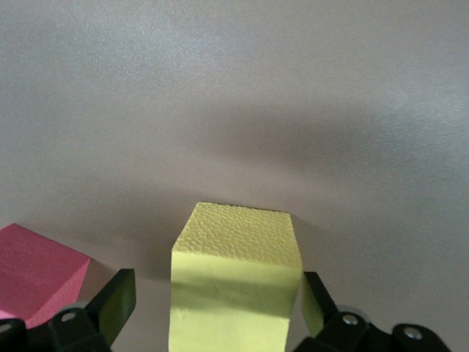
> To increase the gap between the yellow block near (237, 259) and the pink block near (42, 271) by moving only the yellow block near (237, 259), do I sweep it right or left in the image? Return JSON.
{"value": "right"}
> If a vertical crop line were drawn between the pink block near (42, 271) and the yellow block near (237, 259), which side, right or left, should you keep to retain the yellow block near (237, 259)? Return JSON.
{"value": "right"}
